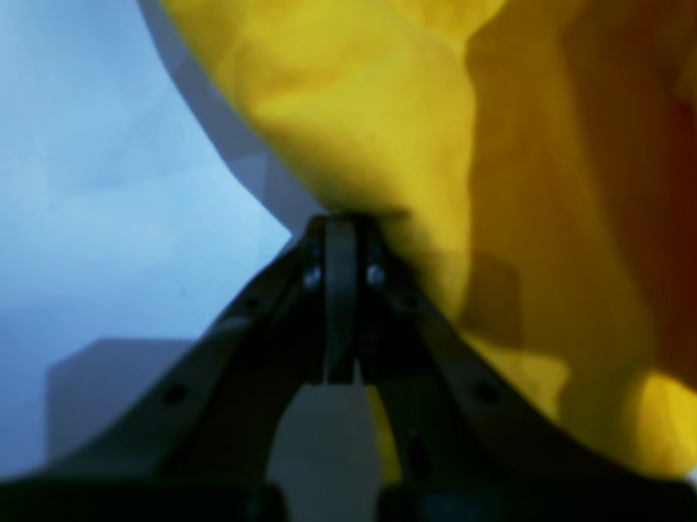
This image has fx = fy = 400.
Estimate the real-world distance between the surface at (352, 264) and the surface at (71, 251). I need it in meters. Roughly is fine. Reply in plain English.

In the real scene, the surface at (352, 264) and the surface at (71, 251) are separated by 0.07 m, point to point.

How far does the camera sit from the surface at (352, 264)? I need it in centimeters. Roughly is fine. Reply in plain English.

Measured from the camera, the surface at (352, 264) is 9 cm away.

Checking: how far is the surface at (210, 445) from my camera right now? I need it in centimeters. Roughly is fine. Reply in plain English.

The distance from the camera to the surface at (210, 445) is 6 cm.

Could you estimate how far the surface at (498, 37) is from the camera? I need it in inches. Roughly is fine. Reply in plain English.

The camera sees the surface at (498, 37) at a depth of 5 in.

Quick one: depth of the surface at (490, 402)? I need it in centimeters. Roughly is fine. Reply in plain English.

The depth of the surface at (490, 402) is 6 cm.

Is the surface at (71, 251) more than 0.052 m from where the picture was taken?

yep

